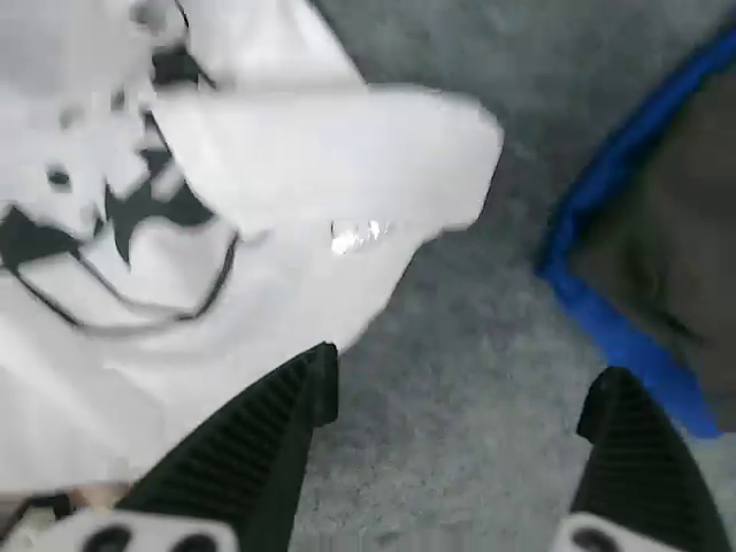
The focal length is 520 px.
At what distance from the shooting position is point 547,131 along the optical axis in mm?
230

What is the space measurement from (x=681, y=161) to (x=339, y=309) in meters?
0.151

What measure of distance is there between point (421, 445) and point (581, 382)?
8.6 cm

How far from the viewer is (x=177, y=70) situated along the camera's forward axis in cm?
20.6

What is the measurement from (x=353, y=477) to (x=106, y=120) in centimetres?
19.5

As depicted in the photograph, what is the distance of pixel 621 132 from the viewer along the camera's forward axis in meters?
0.229

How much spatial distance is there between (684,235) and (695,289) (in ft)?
0.071

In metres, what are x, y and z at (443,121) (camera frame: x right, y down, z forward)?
(0.035, -0.064, 0.224)

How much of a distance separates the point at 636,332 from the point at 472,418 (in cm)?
8.6

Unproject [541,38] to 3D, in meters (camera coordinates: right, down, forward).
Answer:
(0.075, -0.098, 0.221)

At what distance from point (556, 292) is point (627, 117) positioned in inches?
3.28

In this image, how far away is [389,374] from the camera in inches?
9.75

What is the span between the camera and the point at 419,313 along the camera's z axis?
0.795ft

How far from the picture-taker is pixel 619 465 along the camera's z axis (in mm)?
88

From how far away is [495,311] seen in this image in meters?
0.247

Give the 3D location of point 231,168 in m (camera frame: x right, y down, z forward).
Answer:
(-0.054, -0.043, 0.218)

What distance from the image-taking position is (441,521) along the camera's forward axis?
0.271 metres

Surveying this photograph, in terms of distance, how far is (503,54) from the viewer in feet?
0.723
